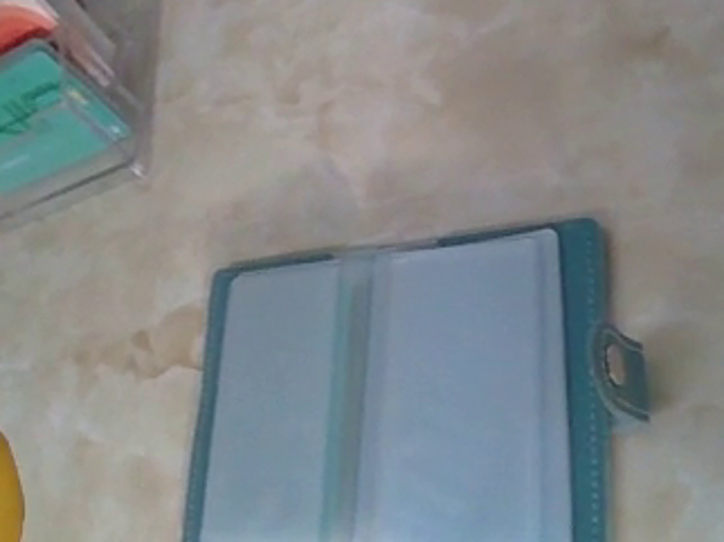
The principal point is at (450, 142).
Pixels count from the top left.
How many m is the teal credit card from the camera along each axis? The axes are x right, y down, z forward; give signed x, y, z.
[-0.196, -0.012, 0.399]
